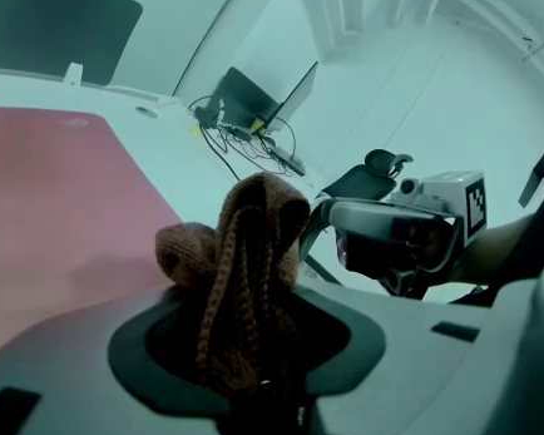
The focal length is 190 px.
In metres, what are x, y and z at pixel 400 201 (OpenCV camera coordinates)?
(0.152, -0.015, 0.207)

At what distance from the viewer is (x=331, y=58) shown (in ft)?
4.30

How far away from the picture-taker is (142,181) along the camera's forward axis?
227 millimetres

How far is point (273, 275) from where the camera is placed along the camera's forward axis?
3.56 inches

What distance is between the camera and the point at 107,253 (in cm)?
13.6

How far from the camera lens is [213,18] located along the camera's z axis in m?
0.56

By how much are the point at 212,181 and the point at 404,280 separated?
13.51 inches

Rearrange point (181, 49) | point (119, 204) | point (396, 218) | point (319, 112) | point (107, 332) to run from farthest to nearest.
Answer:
point (319, 112) > point (181, 49) > point (119, 204) > point (396, 218) > point (107, 332)

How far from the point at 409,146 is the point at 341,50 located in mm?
1015

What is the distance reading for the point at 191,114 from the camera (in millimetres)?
514

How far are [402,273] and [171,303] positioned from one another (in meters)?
0.21

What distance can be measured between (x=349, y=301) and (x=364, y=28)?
6.977 feet

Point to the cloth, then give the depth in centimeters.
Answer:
(243, 258), 8.6 centimeters

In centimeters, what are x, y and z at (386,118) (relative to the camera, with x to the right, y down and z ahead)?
(99.6, -79.5, 136.9)

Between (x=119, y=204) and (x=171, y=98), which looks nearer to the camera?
(x=119, y=204)

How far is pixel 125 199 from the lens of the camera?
18.8 centimetres

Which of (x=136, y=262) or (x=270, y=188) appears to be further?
(x=136, y=262)

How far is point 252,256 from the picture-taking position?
91mm
